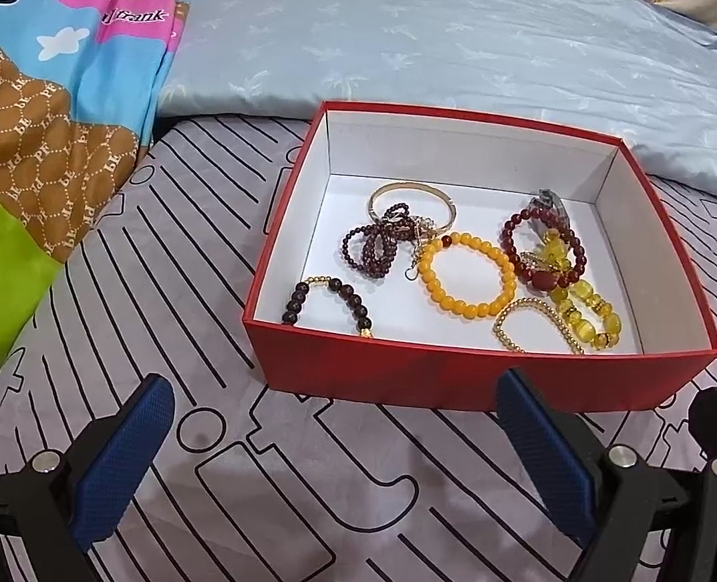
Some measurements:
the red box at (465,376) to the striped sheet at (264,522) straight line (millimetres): 112
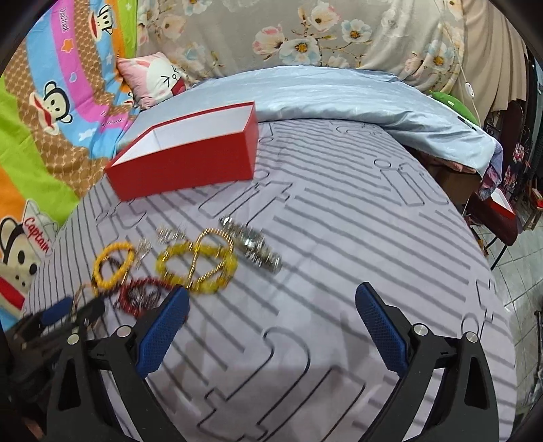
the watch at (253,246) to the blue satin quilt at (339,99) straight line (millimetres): 462
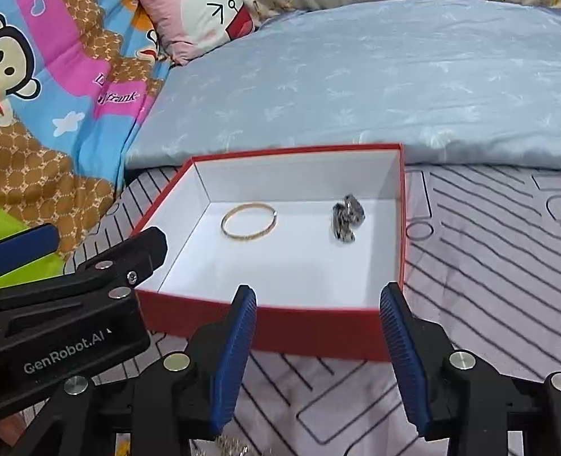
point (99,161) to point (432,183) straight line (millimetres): 483
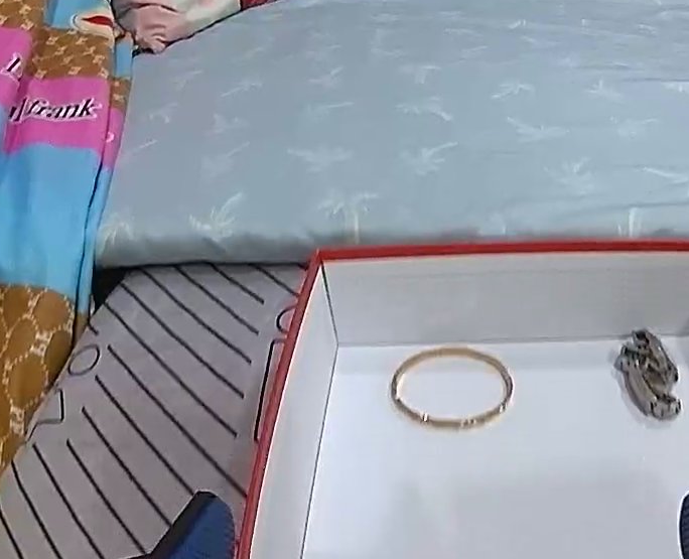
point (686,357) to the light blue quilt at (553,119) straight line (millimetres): 252
